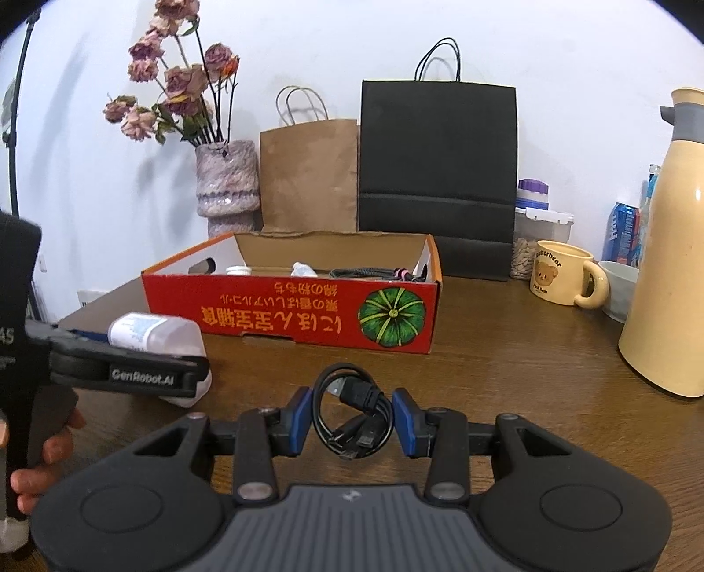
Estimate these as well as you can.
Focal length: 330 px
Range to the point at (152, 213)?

roughly 765 mm

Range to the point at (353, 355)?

roughly 304 mm

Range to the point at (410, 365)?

roughly 288 mm

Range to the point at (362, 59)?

roughly 500 mm

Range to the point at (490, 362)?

roughly 289 mm

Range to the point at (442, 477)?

roughly 62 mm

